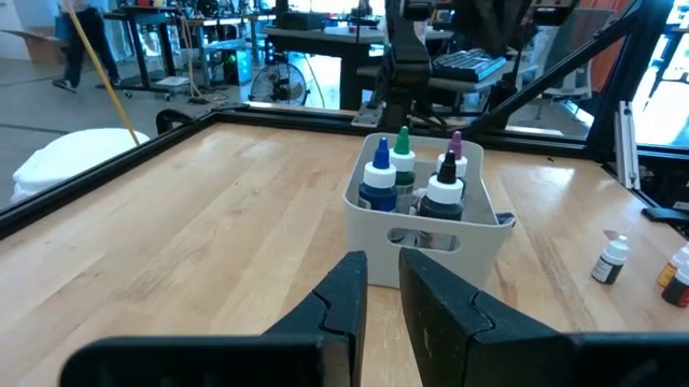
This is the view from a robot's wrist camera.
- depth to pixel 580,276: 34 centimeters.
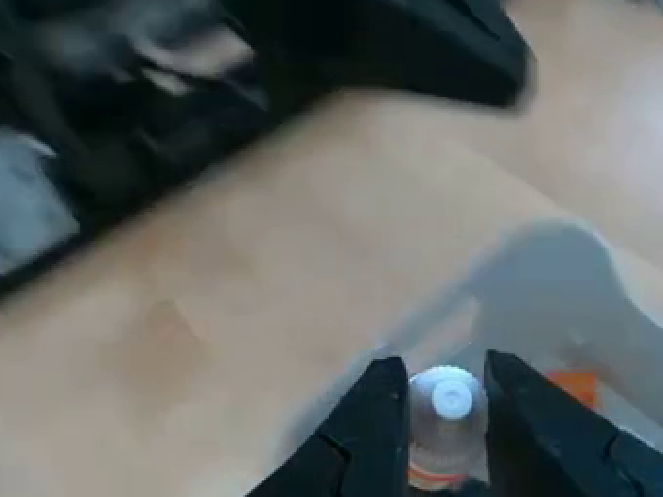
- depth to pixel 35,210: 37 centimeters.
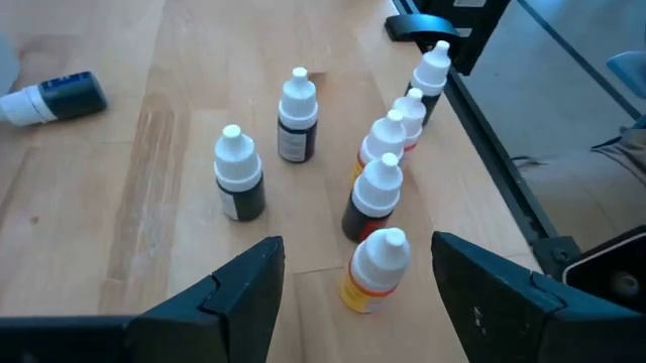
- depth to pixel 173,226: 14 centimeters.
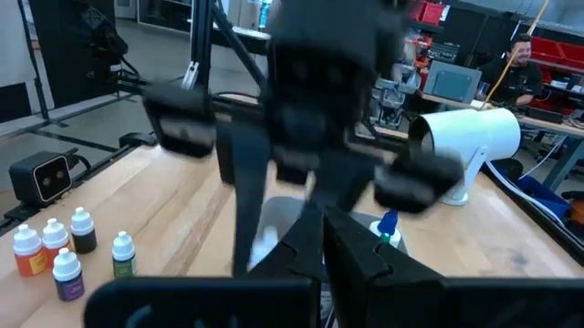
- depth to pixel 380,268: 6 centimeters.
